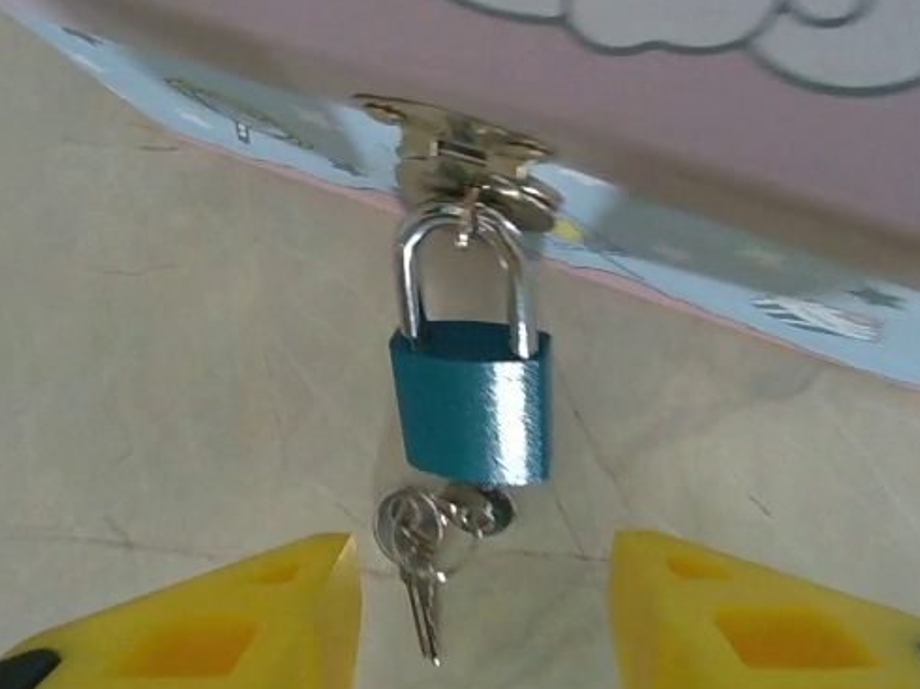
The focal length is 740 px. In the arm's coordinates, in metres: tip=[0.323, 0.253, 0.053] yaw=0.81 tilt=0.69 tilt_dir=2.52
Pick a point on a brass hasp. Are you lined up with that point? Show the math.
Brass hasp: pixel (459, 151)
Spot straight below the gripper: (507, 538)
Offset right in the picture ≈ 0.000 m
Offset up in the picture ≈ 0.049 m
Picture right, in the arm's axes = (cos(yaw), sin(yaw)) = (cos(0.81), sin(0.81)) = (0.689, 0.724)
Picture up, in the arm's axes = (-sin(yaw), cos(yaw)) = (-0.724, 0.689)
Move = offset right × picture right + offset up × picture up = 0.000 × (0.689, 0.724) + 0.049 × (-0.724, 0.689) = (-0.035, 0.034) m
New position = tip + move = (0.323, 0.253) + (-0.035, 0.034) = (0.288, 0.287) m
Length of the move = √((-0.035)² + 0.034²) = 0.049 m
Lined up (within 0.02 m)? 0.049 ≥ 0.02, so no
